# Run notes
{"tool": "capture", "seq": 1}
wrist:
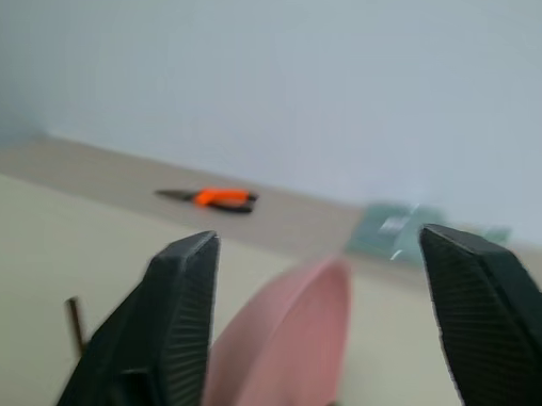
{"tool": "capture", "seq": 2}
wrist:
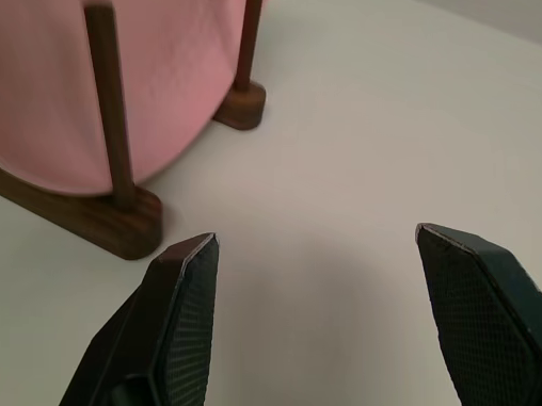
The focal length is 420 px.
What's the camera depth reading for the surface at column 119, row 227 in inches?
Approximately 6.4 inches

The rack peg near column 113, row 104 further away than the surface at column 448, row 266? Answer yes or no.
Yes

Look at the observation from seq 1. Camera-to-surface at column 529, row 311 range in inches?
Approximately 2.5 inches

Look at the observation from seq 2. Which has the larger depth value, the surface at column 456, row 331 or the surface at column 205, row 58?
The surface at column 205, row 58

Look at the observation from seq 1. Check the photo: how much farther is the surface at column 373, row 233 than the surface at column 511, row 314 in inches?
Approximately 20.3 inches

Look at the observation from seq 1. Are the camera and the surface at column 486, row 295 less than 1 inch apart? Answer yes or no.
No

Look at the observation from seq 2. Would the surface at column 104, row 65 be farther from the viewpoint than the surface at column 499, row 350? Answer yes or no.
Yes

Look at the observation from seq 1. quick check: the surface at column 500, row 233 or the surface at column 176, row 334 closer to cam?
The surface at column 176, row 334

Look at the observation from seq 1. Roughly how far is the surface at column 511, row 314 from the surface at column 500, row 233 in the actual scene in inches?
Approximately 22.5 inches

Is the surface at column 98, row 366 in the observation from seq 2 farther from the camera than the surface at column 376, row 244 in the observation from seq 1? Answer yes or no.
No

